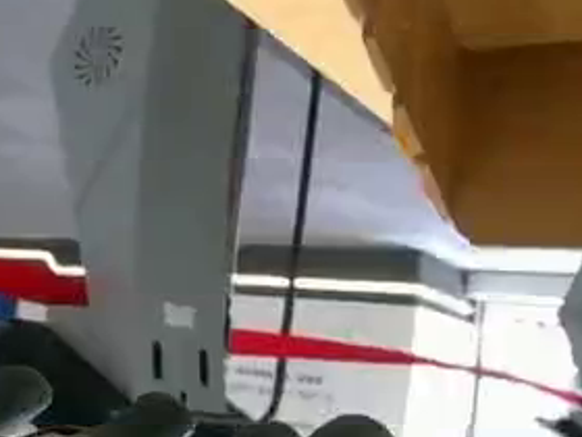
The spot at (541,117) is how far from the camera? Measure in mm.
The depth is 277 millimeters.
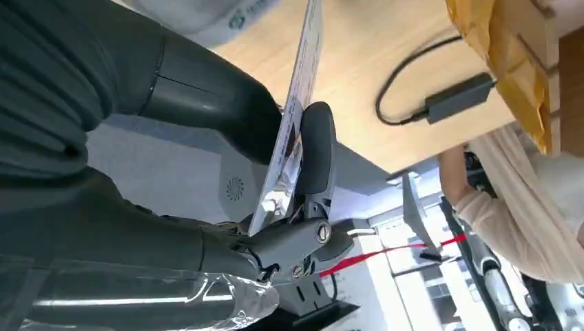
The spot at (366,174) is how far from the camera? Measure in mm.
The depth is 3064 millimeters.
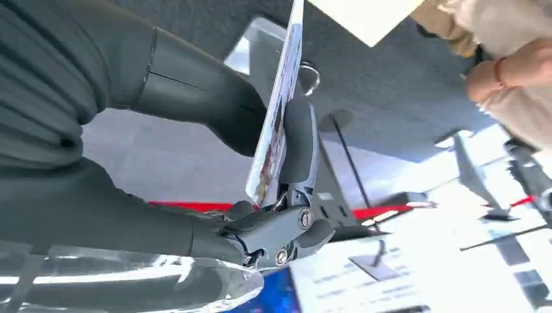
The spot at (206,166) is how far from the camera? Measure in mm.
The depth is 2378 millimeters.
